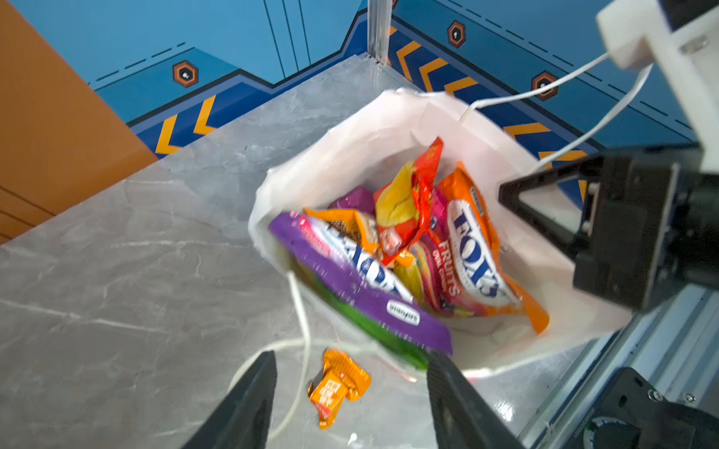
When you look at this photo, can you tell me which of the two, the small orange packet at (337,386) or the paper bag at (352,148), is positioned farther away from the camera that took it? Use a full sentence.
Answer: Of the pair the small orange packet at (337,386) and the paper bag at (352,148), the one farther out is the small orange packet.
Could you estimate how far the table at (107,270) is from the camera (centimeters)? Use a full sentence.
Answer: The distance between the lens and the table at (107,270) is 42.9 cm.
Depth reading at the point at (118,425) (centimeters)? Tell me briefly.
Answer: The point at (118,425) sits 33.9 cm from the camera.
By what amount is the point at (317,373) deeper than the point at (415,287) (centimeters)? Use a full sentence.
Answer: Compared with the point at (415,287), the point at (317,373) is farther from the lens by 11.0 cm.
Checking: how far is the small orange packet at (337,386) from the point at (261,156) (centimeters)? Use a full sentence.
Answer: Between the small orange packet at (337,386) and the point at (261,156), the distance is 41.2 cm.
